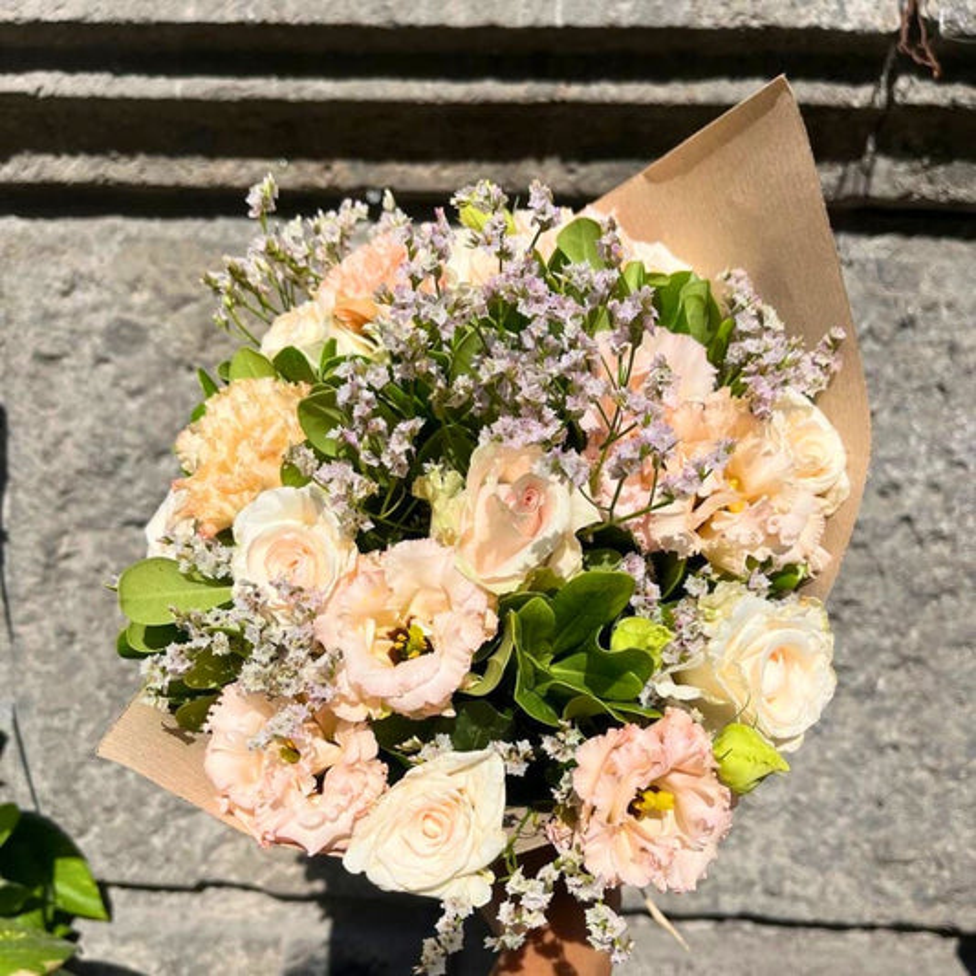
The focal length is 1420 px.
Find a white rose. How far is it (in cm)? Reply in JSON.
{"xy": [764, 663], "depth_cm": 53.4}
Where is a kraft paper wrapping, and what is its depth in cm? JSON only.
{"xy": [709, 231], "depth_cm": 63.0}
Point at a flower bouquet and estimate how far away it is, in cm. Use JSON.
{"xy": [511, 528], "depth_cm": 51.4}
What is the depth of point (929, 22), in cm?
72.6
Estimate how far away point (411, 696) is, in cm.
50.6
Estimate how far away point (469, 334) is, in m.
0.538
